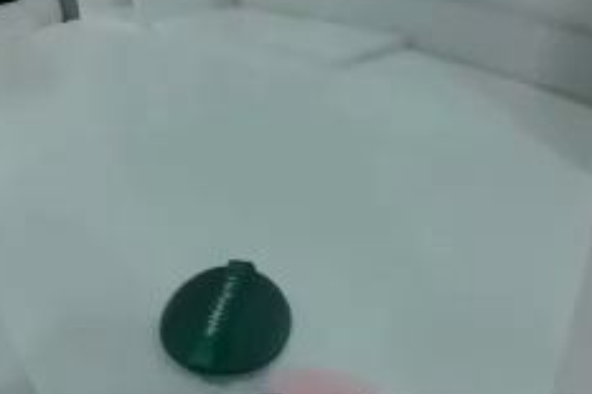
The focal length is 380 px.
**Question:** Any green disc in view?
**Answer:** Yes.

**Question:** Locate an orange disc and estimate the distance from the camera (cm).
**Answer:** No orange disc in view, so I can't say.

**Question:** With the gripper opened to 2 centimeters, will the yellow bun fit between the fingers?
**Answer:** I can't answer that: there isn't a yellow bun in the photo.

